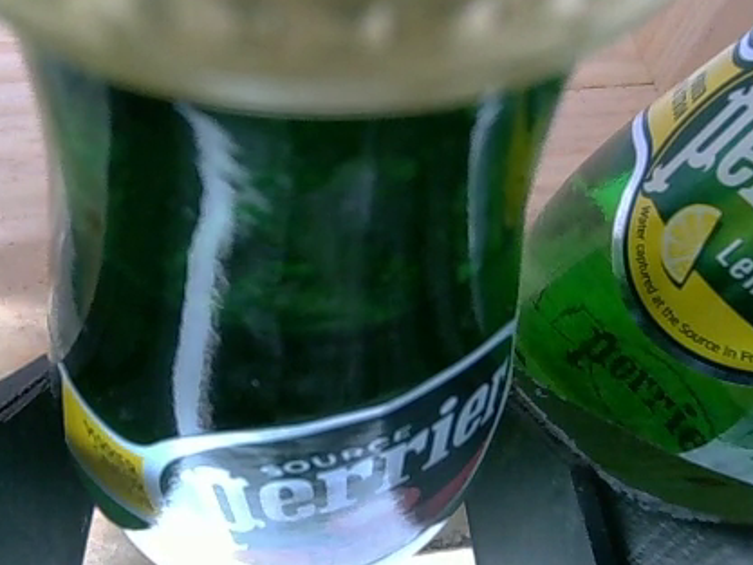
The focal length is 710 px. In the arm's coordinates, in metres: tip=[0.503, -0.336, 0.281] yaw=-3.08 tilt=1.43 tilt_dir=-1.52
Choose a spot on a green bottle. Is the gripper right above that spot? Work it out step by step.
Green bottle: at (708, 320)
Where the gripper would land: (279, 423)
Error right in the image ≈ 0.054 m
Error up in the image ≈ -0.018 m (measured parallel to the ground, though from here the point appears above the landing spot)
Image right, in the arm's axes = (cos(yaw), sin(yaw)) = (cos(-3.08), sin(-3.08)) = (-0.998, -0.062)
Image up, in the arm's axes = (-sin(yaw), cos(yaw)) = (0.062, -0.998)
Move = error right × image right + error up × image up = 0.054 × (-0.998, -0.062) + (-0.018) × (0.062, -0.998) = (-0.055, 0.015) m
Target = tip + move = (0.503, -0.336) + (-0.055, 0.015) = (0.448, -0.321) m
Length of the move = √((-0.055)² + 0.015²) = 0.057 m
Lined up (within 0.02 m)? 0.057 ≥ 0.02, so no
